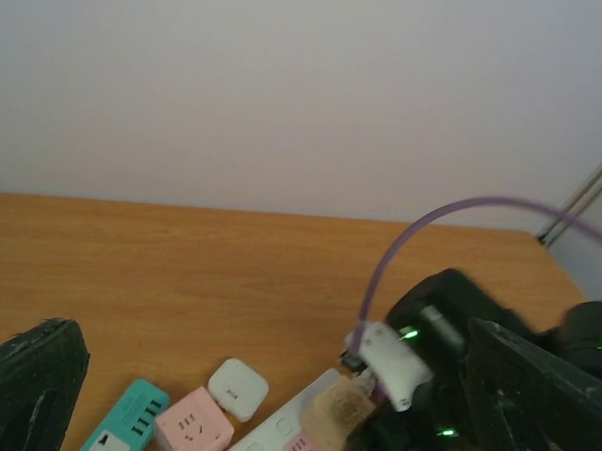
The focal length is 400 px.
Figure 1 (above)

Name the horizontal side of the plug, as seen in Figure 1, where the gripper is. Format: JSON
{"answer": "right"}
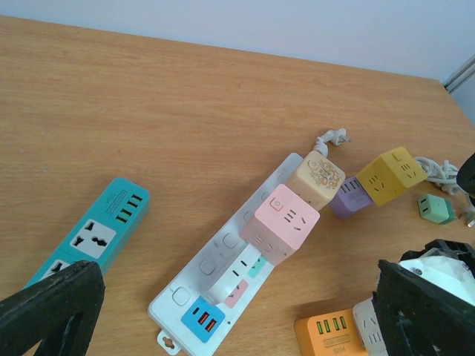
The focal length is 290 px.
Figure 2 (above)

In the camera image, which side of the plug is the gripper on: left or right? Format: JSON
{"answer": "left"}
